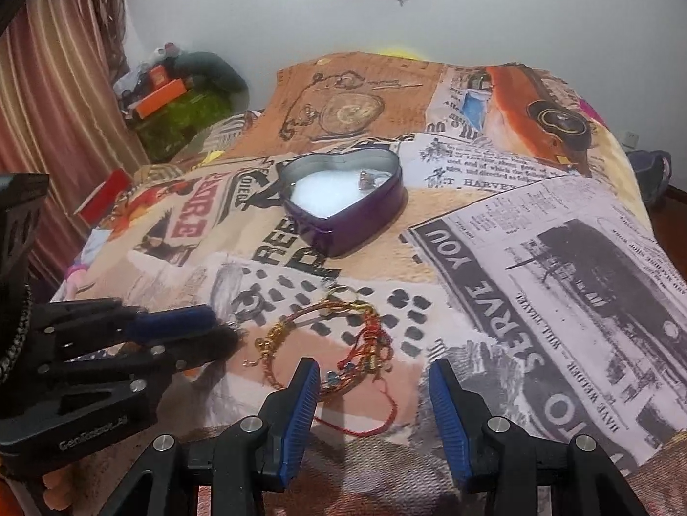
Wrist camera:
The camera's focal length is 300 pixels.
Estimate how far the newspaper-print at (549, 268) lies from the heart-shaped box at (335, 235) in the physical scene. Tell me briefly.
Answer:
Approximately 144 millimetres.
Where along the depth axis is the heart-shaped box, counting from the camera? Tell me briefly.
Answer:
About 197 millimetres.
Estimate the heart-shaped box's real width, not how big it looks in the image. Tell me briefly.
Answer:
I'd estimate 90 millimetres.
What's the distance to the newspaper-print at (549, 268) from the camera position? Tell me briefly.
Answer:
Approximately 171 millimetres.
